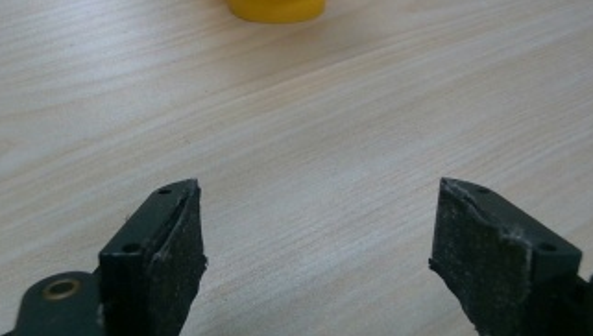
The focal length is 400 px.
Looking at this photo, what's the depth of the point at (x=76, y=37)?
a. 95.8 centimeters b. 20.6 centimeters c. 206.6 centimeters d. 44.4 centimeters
b
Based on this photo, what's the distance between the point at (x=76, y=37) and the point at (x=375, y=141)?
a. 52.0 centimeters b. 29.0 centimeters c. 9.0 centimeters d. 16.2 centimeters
d
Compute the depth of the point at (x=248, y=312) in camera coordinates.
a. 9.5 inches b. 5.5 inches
b
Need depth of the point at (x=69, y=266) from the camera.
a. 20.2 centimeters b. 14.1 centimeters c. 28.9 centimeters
b
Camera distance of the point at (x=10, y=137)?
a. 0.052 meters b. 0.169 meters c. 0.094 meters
b
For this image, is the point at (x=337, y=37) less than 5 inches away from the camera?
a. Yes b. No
b
